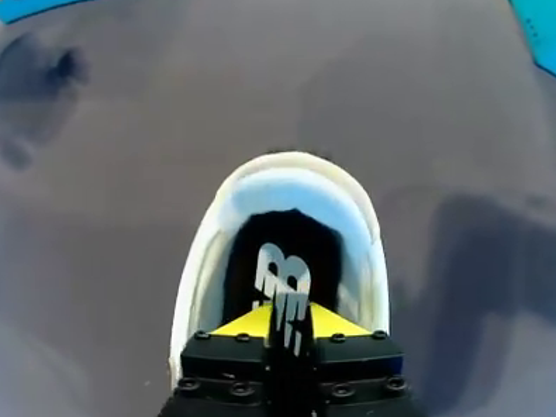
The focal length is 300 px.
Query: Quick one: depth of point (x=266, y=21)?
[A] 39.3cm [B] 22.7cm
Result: [B]
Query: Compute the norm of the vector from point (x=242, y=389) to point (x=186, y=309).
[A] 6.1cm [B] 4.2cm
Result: [B]
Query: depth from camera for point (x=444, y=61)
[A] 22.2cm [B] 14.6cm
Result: [A]
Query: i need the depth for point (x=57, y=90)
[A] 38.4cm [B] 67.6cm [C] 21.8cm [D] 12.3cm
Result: [C]
